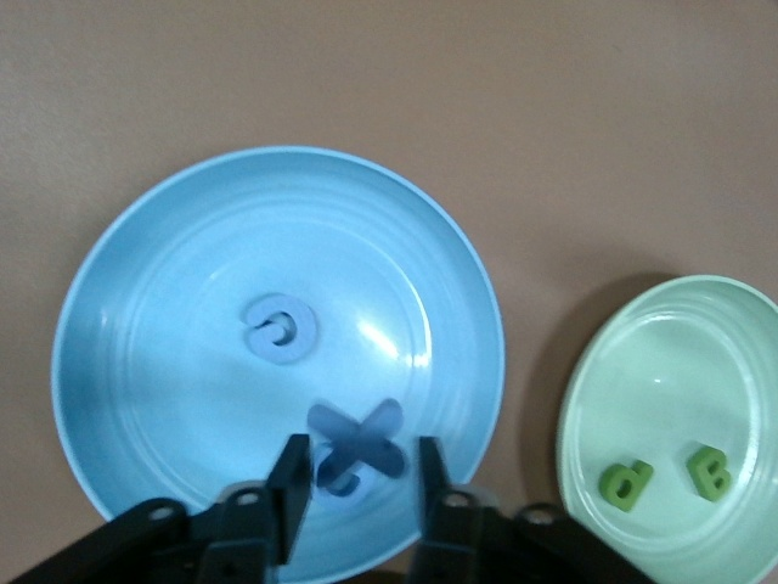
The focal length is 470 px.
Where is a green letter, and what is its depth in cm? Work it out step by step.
Pixel: (623, 483)
Edge pixels: (610, 502), (634, 462)
Size in the image = sqrt((634 - 610)^2 + (502 - 462)^2) = 47 px
Real size ≈ 2.9 cm
Depth = focal length * real size / size in the image = 470 * 2.9 / 47 = 29.0 cm
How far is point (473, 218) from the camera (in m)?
0.261
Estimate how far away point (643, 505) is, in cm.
29.0
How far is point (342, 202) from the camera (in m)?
0.227
